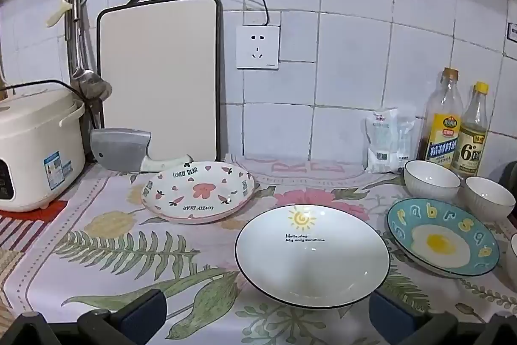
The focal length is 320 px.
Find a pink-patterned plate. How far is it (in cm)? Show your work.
Position in the image: (200, 192)
Opposite edges: (142, 192), (252, 192)
Size in pixels = 252 - 142 = 110 px
Physical size: about 19.7 cm
Distance from the camera = focal length * physical size / size in pixels = 320 * 19.7 / 110 = 57.3 cm
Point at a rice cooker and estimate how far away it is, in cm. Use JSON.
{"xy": [28, 150], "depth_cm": 45.1}
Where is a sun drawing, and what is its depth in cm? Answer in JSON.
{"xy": [302, 219], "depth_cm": 48.9}
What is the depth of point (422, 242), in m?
0.461
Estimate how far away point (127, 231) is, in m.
0.486
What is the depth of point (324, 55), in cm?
58.4
